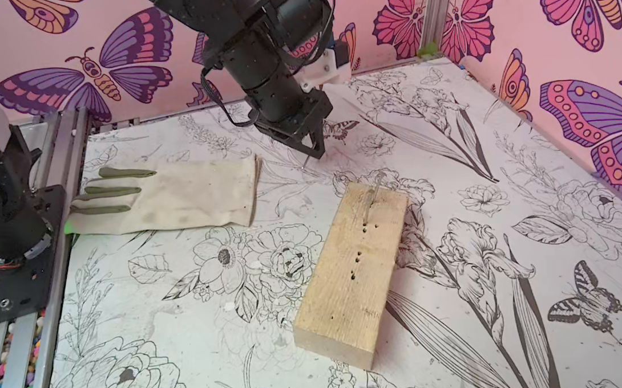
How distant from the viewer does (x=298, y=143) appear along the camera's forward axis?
497 mm

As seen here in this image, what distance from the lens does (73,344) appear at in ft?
1.343

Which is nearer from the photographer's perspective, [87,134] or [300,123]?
[300,123]

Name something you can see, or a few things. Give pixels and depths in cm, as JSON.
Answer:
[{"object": "nail", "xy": [375, 191], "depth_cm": 49.4}]

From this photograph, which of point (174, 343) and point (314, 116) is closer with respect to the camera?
point (174, 343)

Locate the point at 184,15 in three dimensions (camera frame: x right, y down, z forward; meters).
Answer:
(-0.117, -0.153, 0.355)

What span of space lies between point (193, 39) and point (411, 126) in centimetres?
42.6

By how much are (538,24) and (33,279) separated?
2.600 ft

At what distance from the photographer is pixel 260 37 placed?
0.400m

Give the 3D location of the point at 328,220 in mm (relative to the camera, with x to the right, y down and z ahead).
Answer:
(24, 33, 512)

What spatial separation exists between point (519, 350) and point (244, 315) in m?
0.286

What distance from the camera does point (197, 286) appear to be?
0.453m

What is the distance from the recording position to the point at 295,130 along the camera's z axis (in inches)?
18.26

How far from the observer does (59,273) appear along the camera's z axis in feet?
1.551

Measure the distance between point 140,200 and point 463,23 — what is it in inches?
26.96

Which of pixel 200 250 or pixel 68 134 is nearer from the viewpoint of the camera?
pixel 200 250

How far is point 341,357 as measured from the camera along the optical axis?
37.4cm

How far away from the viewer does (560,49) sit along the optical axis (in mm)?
590
